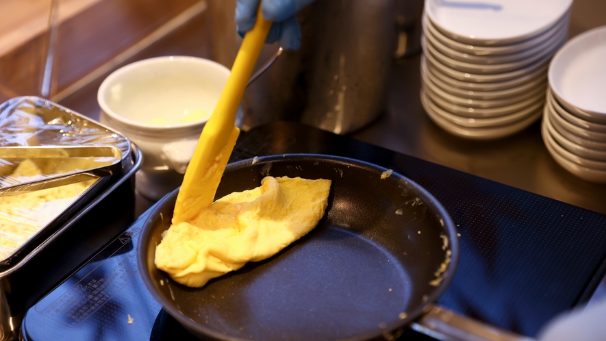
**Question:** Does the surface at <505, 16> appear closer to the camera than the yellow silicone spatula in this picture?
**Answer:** nope

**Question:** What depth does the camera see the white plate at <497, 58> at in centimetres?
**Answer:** 80.1

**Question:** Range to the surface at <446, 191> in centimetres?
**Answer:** 77.1

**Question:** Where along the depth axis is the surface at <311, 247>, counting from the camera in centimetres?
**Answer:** 69.9

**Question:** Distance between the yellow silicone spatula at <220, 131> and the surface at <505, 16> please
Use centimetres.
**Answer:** 36.9

